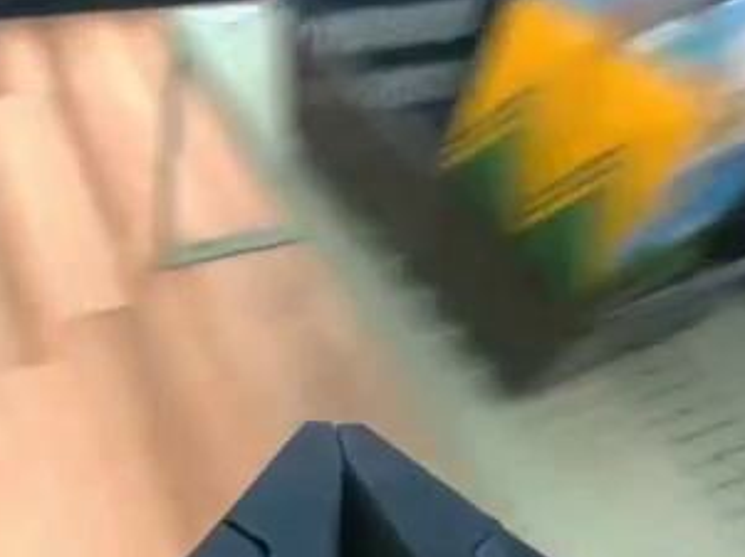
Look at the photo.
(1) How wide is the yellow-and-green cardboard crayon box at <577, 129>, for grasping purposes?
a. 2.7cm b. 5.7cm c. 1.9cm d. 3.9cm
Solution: b
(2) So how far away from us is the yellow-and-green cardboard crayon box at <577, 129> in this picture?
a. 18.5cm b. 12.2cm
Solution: a
